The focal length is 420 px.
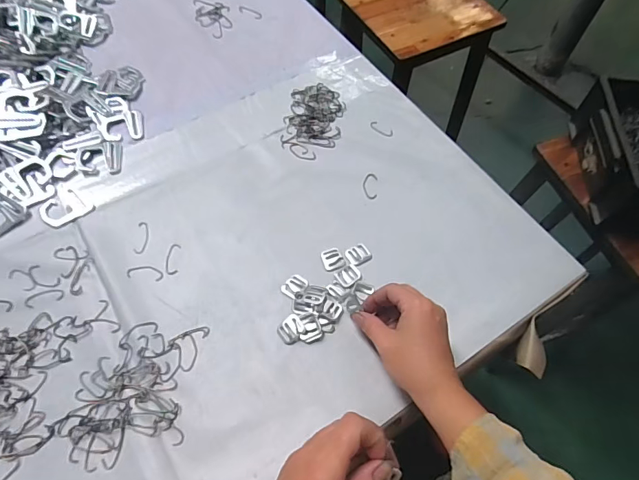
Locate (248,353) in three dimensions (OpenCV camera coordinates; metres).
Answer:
(-0.071, 0.114, 0.428)

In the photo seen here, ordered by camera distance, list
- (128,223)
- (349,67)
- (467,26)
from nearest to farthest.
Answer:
(128,223) → (349,67) → (467,26)

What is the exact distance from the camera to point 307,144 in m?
0.562

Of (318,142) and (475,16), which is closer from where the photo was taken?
(318,142)

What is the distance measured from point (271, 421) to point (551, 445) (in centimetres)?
109.1

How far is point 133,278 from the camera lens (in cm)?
46.6

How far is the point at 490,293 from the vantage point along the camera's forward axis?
46.5cm

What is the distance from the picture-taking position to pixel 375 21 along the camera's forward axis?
3.116ft

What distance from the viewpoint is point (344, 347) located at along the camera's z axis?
432mm

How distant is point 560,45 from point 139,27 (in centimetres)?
161.1

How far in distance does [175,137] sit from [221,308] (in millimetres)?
251

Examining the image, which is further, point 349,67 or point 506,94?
point 506,94

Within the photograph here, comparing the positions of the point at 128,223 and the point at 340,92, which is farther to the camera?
the point at 340,92

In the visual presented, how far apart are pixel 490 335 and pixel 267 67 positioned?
47.5 cm

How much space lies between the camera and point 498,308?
17.89 inches

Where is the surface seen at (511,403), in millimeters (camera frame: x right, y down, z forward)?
(534, 456, 1165)

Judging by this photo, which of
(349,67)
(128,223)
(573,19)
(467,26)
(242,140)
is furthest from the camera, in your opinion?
(573,19)

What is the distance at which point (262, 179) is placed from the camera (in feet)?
1.754

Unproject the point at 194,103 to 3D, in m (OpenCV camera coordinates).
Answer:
(-0.172, -0.187, 0.590)

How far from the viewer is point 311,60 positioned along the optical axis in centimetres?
63.6

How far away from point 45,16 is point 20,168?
27.5cm

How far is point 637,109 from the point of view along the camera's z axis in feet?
2.337

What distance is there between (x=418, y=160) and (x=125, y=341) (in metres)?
0.399
